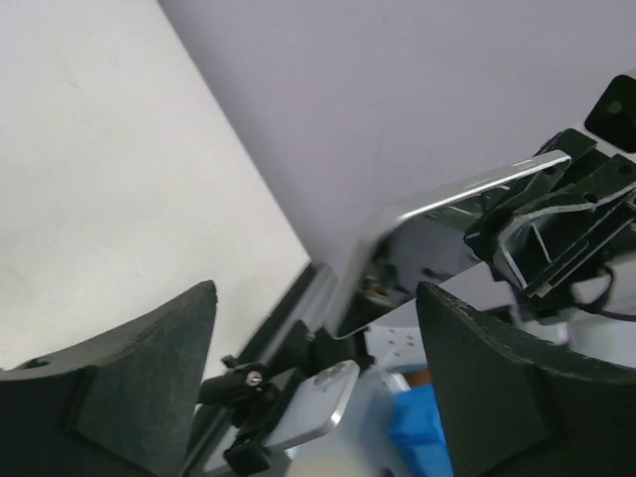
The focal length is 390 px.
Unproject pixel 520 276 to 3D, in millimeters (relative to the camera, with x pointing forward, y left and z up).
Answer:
(246, -127, -20)

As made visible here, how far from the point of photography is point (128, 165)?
0.52 meters

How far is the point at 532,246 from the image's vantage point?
0.25 meters

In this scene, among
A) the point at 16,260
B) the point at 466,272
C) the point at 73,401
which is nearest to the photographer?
the point at 73,401

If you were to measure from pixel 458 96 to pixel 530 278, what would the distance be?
508mm

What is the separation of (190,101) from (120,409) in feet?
2.30

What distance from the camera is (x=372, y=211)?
800 mm

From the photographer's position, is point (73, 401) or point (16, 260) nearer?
point (73, 401)

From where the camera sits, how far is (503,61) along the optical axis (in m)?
0.62

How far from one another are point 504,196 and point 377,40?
55.8 centimetres

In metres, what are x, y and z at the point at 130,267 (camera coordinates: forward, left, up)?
(0.464, 0.227, -0.028)

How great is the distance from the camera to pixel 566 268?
0.26 meters

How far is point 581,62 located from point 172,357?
2.396 feet

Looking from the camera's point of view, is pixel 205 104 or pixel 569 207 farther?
pixel 205 104

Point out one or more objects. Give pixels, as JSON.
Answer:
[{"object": "phone", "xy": [449, 199]}]

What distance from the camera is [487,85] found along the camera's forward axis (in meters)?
0.64

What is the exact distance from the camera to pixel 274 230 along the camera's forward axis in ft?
2.48

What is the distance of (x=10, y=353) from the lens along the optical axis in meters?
0.34
